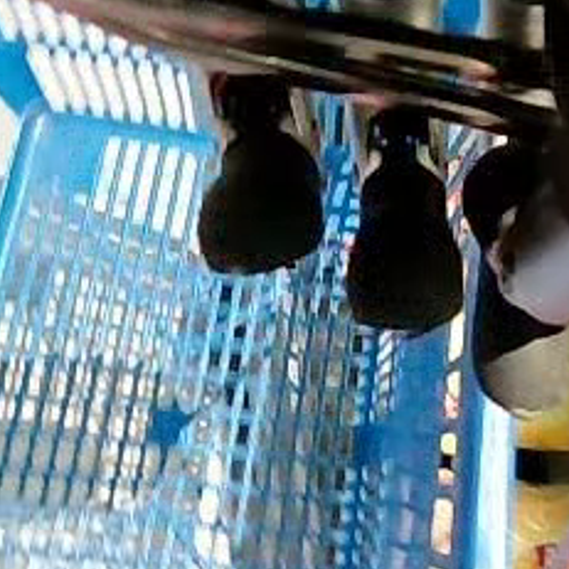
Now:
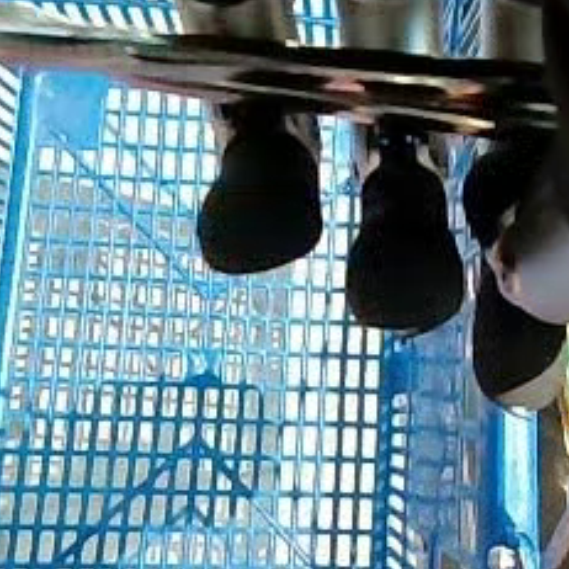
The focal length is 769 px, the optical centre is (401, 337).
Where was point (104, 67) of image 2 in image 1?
moved
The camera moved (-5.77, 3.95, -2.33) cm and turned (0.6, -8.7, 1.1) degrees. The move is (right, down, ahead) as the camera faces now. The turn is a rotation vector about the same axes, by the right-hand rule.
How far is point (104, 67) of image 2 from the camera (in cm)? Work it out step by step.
In image 1: it moved, so can't triangulate
Estimated depth ~ 11.4 cm
